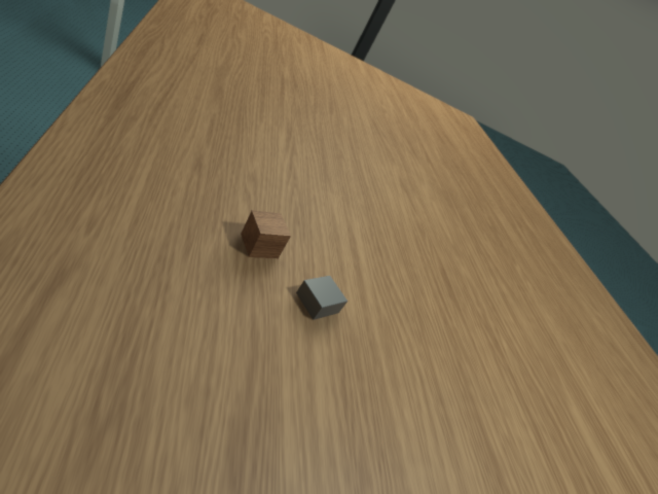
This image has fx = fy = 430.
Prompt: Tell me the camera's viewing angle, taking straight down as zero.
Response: 55°.

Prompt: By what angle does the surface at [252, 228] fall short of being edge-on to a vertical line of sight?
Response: 1°.

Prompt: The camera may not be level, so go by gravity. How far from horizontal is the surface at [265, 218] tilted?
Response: 0°.

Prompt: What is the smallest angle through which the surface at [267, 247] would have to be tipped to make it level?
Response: 90°.

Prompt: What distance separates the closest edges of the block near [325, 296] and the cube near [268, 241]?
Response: 52 millimetres.

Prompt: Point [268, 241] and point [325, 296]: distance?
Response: 90 millimetres.

